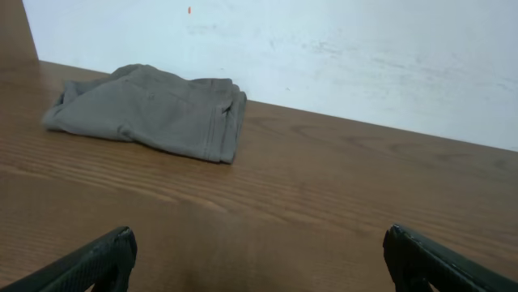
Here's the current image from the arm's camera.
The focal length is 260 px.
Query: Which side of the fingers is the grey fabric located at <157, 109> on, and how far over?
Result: Left 17.1 centimeters
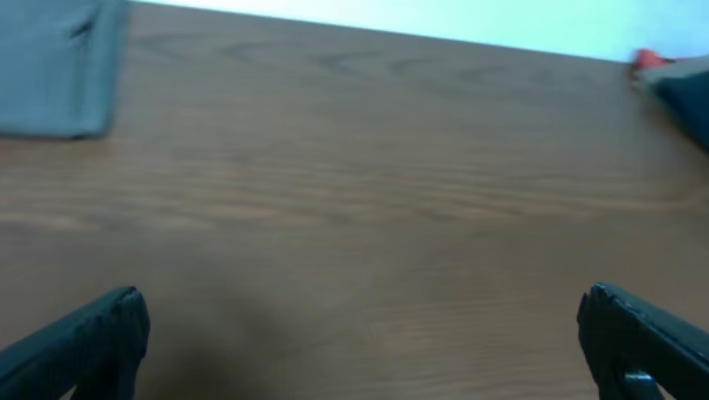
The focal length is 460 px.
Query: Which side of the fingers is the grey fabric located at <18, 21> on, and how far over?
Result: Left 30.1 centimeters
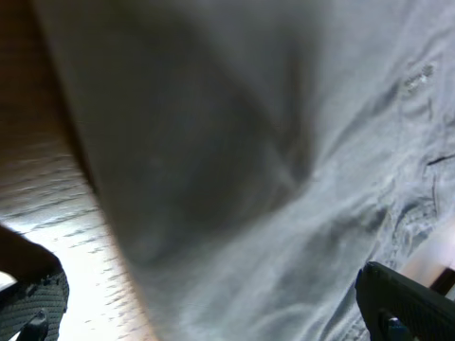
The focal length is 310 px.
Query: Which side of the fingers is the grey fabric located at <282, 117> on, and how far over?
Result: Right 3.1 centimeters
